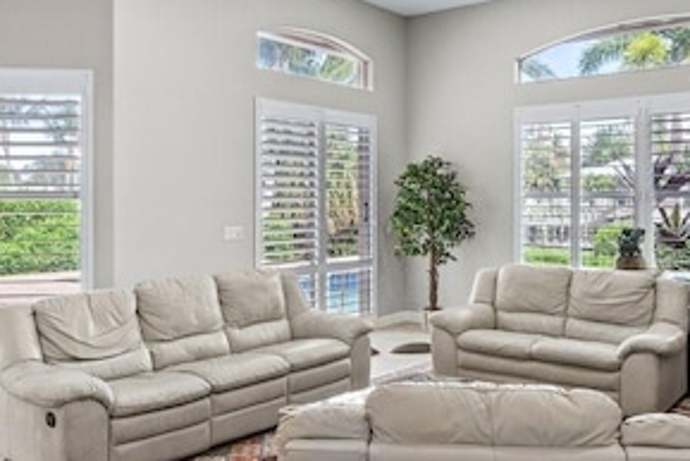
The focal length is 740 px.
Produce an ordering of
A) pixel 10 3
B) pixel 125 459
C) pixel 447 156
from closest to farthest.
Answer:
pixel 125 459 < pixel 10 3 < pixel 447 156

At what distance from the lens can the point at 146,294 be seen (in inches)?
185

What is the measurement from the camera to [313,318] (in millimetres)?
5278

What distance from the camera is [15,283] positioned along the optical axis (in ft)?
18.0

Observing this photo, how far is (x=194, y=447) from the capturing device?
4.10m

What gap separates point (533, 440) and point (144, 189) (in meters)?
4.52

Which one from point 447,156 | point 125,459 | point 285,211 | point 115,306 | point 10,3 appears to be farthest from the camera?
point 447,156

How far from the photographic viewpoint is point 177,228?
603cm

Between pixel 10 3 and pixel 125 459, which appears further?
pixel 10 3

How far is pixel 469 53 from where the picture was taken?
805cm

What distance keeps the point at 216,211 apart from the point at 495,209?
10.3 ft

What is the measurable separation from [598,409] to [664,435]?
0.53ft

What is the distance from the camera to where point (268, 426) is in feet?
14.8

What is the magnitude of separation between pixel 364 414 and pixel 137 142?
4269 mm

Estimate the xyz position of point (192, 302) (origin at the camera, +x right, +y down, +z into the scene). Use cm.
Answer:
(-99, 46, 485)

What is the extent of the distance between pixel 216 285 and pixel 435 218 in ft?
10.6

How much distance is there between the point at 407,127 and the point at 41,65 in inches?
170

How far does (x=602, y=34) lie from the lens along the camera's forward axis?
7150 millimetres

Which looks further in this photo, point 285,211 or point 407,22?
point 407,22

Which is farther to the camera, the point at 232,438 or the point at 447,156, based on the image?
the point at 447,156

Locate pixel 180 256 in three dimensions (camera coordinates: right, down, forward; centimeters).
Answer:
(-133, 21, 605)

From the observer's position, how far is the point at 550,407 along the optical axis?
5.96ft

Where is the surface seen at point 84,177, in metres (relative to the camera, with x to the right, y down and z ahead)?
(-1.91, -0.39, 5.49)
